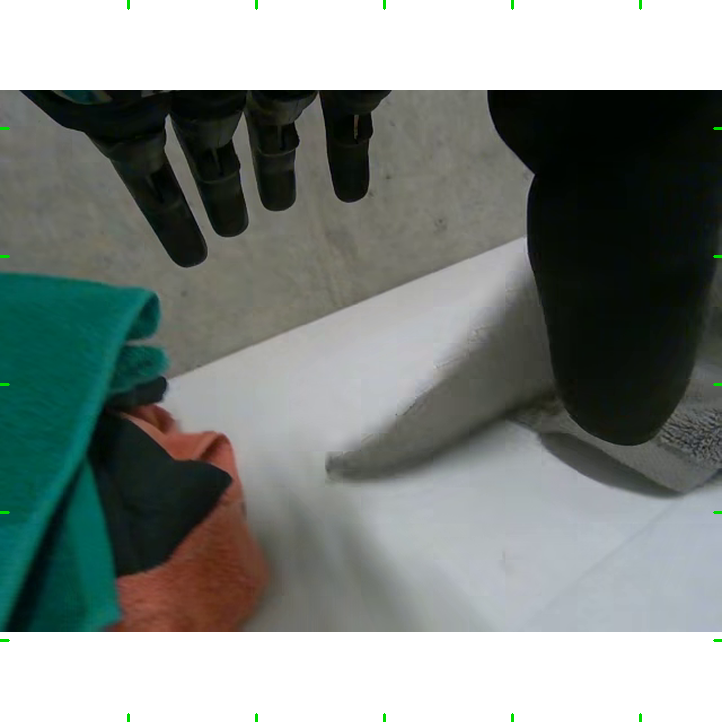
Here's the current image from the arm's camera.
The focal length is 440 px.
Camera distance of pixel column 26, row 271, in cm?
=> Roughly 51.6 cm from the viewpoint.
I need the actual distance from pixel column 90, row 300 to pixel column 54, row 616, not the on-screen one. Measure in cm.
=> Best guess: 17.1 cm.
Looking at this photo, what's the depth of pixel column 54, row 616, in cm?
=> 19.1 cm, roughly.
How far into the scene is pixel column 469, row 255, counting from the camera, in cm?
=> 78.1 cm.
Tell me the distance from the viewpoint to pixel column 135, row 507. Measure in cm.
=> The camera is 23.3 cm from pixel column 135, row 507.
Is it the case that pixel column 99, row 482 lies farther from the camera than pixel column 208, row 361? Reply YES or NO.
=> NO.
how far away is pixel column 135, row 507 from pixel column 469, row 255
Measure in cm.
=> 68.4 cm
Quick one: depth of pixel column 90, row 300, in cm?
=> I'd estimate 26.9 cm.
